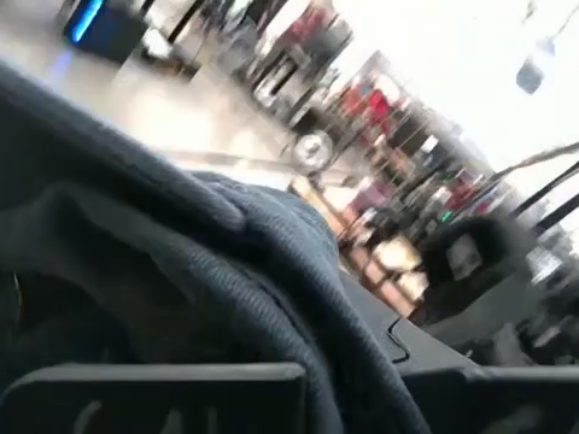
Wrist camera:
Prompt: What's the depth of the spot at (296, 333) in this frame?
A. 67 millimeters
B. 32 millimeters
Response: A

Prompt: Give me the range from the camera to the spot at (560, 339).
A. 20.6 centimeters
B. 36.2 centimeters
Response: A

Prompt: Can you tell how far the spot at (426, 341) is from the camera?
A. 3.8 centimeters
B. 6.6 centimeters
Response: B

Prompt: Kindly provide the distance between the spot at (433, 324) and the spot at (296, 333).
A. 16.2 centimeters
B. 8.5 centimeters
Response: A

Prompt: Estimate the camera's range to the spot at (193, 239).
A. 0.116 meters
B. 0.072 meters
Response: B

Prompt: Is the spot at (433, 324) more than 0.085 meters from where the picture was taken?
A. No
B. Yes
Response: B

